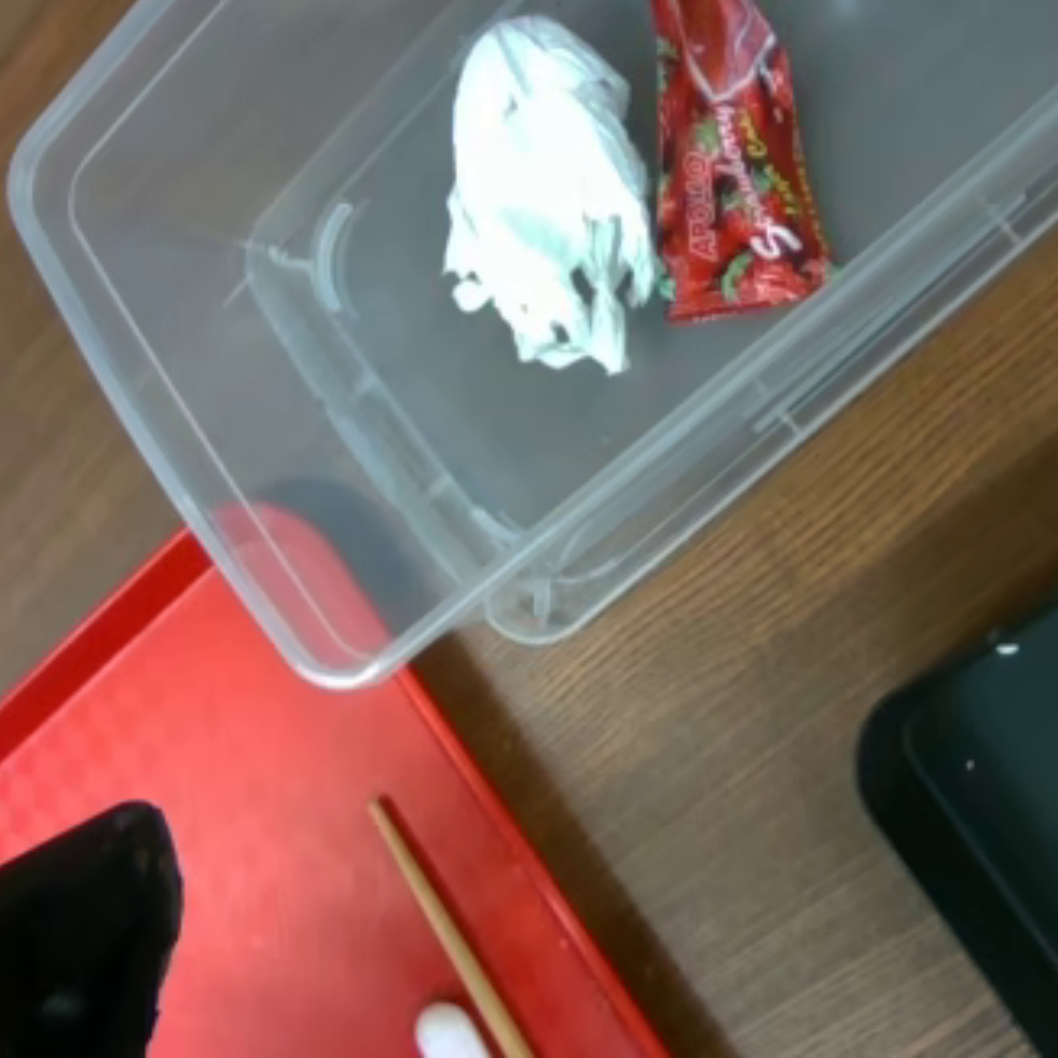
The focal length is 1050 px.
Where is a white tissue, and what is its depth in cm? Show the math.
Position in the image: (548, 189)
Edge pixels: (546, 363), (565, 27)
Size in pixels = √((565 − 546)² + (363 − 27)²) = 337 px
True size ≈ 10.2 cm
Distance = focal length × true size ÷ size in pixels = 1050 × 10.2 ÷ 337 = 31.8 cm
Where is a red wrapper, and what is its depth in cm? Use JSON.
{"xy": [742, 244], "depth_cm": 31.1}
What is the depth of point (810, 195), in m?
0.32
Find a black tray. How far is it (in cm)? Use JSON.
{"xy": [1007, 768], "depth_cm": 30.5}
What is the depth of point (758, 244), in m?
0.31
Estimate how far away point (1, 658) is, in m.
0.42
